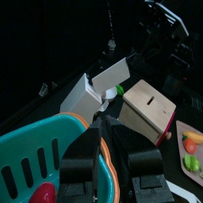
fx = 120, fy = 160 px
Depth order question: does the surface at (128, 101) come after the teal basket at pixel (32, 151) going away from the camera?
yep

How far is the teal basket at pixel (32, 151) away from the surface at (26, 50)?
They're about 26.6 cm apart.

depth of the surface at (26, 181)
The camera is 28.8 cm from the surface at (26, 181).

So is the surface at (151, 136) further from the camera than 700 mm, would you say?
nope

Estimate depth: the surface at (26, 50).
It's roughly 40.6 cm from the lens.

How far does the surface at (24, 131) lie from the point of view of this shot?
It's roughly 25.0 cm from the lens.

